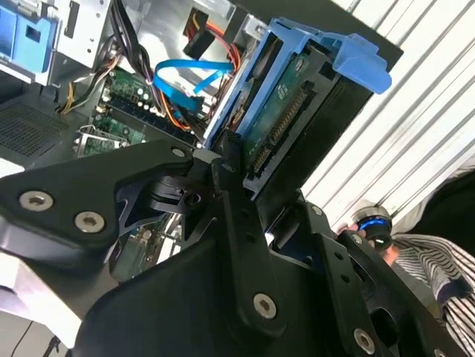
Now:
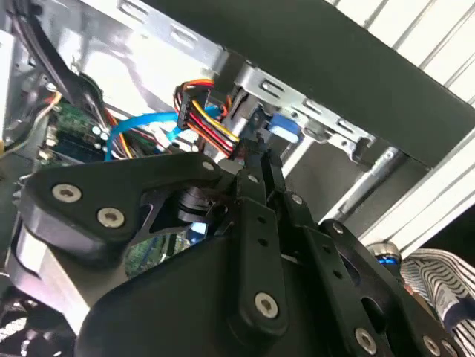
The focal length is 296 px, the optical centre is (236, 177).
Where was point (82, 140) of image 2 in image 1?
[129, 99]
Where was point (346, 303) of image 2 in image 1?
on the gripper
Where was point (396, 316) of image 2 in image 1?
on the gripper
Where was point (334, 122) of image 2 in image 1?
hidden
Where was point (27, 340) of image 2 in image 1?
hidden
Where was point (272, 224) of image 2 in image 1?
on the gripper
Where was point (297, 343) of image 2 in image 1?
on the gripper
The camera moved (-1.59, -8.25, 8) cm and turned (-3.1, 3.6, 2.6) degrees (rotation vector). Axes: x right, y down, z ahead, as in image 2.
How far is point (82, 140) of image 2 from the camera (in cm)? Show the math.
In image 1: (129, 99)
Lens distortion: small
Corrected for the turn = (129, 99) rotated by (3.1, -3.6, -2.6) degrees = (102, 85)
Shift in y = 85 - 140 = -55 px
Pixels from centre = 85 - 177 = -92 px
Depth = (focal length * move down - pixels from centre * move ahead) / shift = (296 * (-8.25) - (-92) * 8) / (-55) = (-2442 - (-736)) / (-55) = -1706 / (-55) = 31.0 cm
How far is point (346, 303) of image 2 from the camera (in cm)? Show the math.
In image 1: it moves with the camera, so can't triangulate
Depth ~ 7.4 cm
